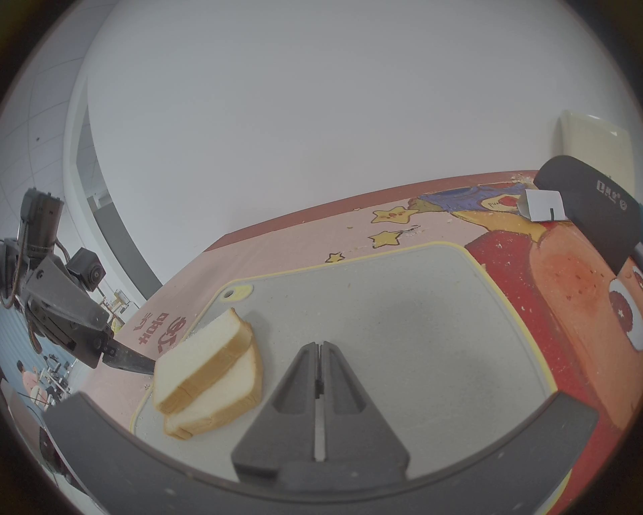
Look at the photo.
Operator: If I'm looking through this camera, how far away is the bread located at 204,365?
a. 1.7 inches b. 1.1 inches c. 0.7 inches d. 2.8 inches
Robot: d. 2.8 inches
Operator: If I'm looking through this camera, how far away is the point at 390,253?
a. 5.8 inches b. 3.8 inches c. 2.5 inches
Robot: a. 5.8 inches
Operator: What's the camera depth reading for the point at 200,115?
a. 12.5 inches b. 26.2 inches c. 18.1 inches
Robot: a. 12.5 inches
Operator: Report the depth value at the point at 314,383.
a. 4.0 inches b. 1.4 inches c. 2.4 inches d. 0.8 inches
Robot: c. 2.4 inches
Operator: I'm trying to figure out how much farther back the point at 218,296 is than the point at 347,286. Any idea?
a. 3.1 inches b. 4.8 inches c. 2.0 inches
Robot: c. 2.0 inches
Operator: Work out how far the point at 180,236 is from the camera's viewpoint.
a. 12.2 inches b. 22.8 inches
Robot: b. 22.8 inches
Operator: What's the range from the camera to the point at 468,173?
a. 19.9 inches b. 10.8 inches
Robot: b. 10.8 inches
